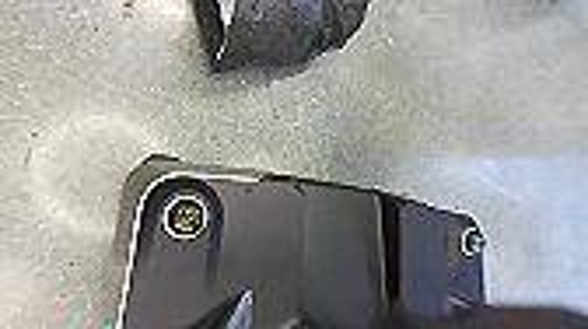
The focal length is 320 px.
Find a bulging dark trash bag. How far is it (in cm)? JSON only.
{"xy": [260, 33], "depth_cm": 55.9}
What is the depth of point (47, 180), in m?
0.579
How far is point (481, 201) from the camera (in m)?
1.126
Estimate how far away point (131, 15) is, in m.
0.637
